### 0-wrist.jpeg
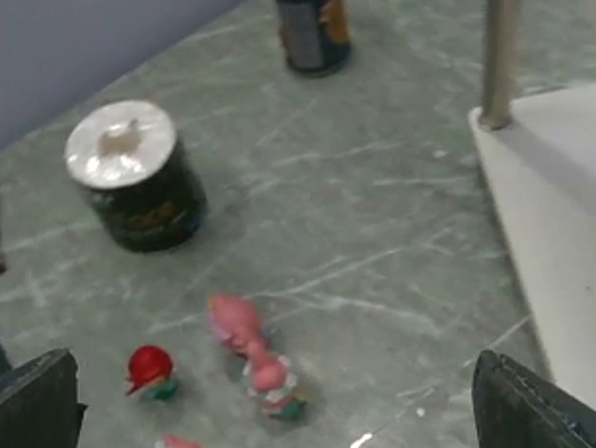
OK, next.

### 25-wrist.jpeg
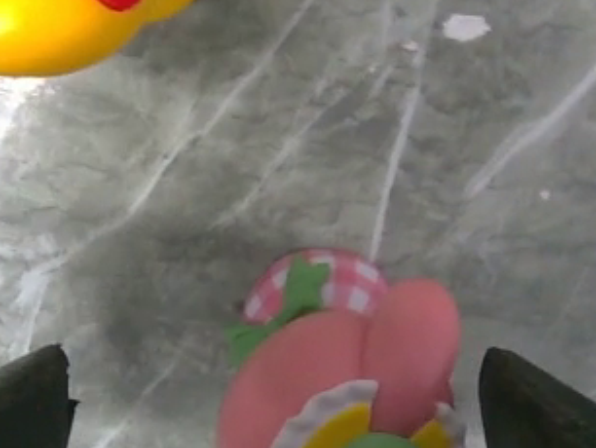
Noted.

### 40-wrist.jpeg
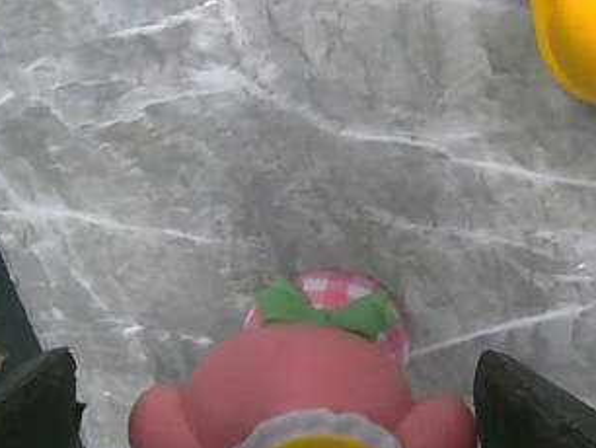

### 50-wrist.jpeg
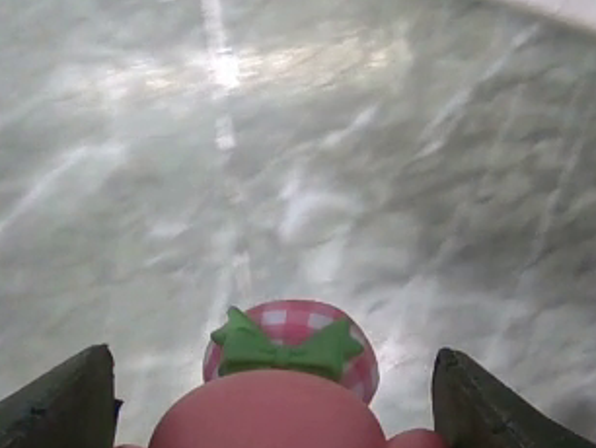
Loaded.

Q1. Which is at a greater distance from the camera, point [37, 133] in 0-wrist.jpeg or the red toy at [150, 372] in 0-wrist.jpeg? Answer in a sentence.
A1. The farther one is point [37, 133] in 0-wrist.jpeg.

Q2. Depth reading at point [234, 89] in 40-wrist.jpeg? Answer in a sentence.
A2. Its depth is about 15cm.

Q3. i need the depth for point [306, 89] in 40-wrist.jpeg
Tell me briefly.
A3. Around 15cm.

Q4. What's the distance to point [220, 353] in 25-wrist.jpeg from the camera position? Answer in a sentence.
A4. The depth is 17cm.

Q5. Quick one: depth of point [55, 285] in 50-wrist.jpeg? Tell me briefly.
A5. Maybe 25cm.

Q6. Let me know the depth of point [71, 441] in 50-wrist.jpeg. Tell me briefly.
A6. 12cm.

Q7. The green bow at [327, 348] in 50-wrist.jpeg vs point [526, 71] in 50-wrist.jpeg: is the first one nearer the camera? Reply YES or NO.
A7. YES

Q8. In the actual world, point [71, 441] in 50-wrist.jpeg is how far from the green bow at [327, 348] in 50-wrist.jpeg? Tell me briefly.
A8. About 6cm, straight-line.

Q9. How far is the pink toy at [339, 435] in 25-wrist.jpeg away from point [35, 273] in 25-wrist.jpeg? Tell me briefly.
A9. About 8cm, straight-line.

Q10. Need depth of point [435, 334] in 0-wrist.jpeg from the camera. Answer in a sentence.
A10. The camera is 62cm from point [435, 334] in 0-wrist.jpeg.

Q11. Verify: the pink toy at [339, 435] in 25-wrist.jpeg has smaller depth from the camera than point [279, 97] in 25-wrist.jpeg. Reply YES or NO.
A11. YES

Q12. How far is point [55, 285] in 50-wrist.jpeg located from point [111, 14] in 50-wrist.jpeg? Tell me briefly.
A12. Around 9cm, point to point.

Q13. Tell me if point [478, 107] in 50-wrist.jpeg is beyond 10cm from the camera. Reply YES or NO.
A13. YES

